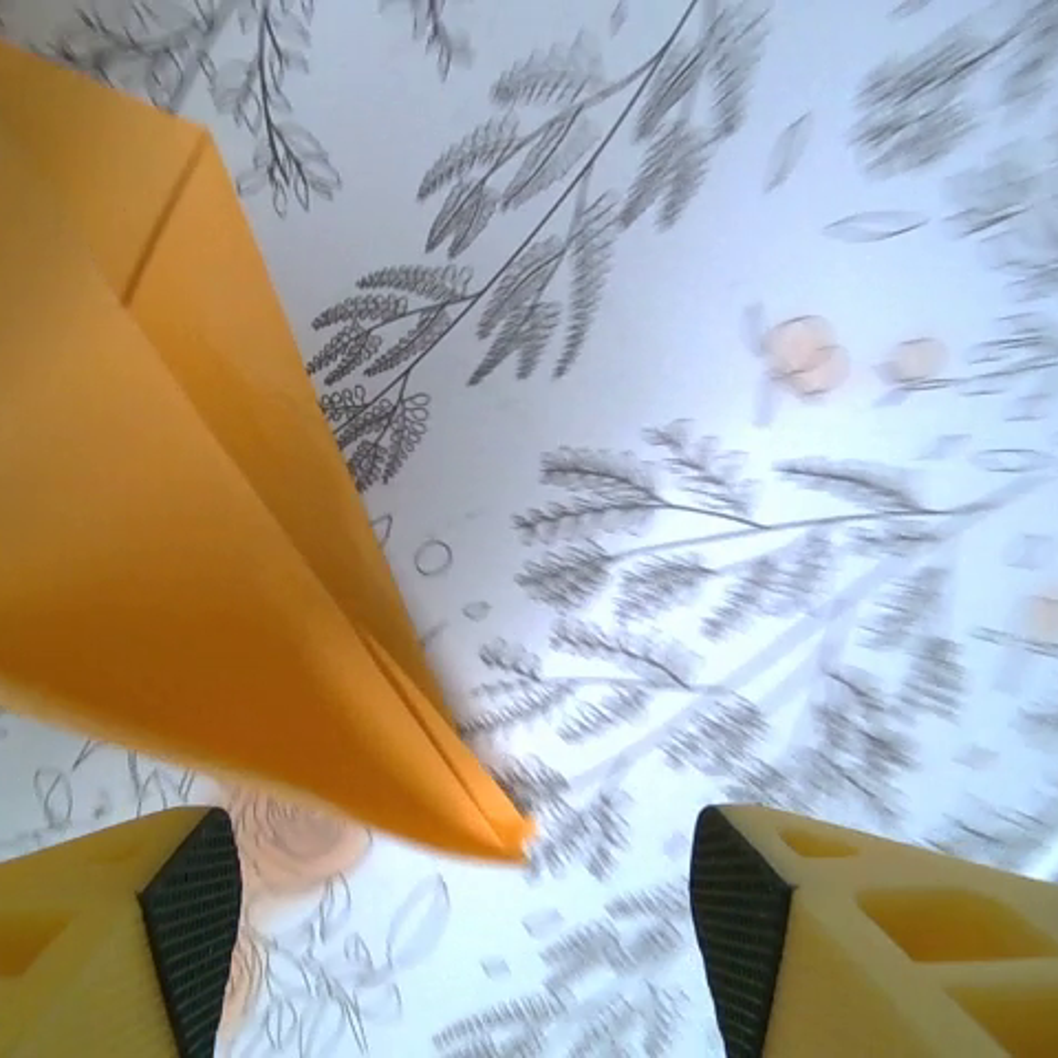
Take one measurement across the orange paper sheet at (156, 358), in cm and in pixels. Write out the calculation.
True span ≈ 9.6 cm
Edges: (44, 714), (219, 162)
Apparent span = √((219 - 44)² + (714 - 162)²) = 579 px
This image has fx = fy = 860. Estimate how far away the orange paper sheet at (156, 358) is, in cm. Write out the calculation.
Depth = focal length · true span / apparent span = 860 · 9.6 / 579 = 14.3 cm
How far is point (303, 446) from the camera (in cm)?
13.9
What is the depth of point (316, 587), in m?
0.144
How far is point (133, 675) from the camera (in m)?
0.146
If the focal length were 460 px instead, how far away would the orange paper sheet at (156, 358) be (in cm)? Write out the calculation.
Depth = focal length · true span / apparent span = 460 · 9.6 / 579 = 7.6 cm
